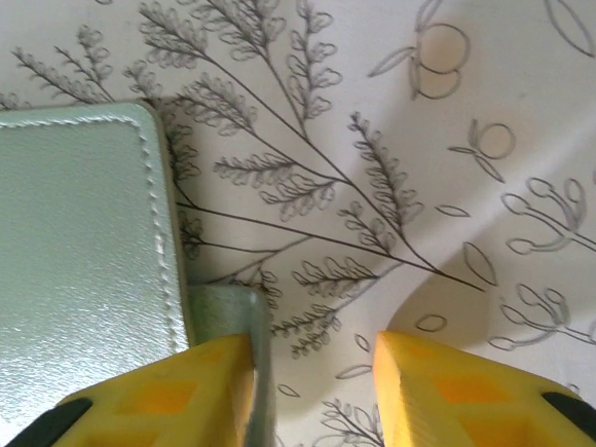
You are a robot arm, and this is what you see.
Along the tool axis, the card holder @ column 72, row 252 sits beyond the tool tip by 11 millimetres.
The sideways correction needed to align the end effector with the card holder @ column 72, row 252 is 57 millimetres left.
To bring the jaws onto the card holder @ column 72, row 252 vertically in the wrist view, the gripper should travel 21 millimetres up.
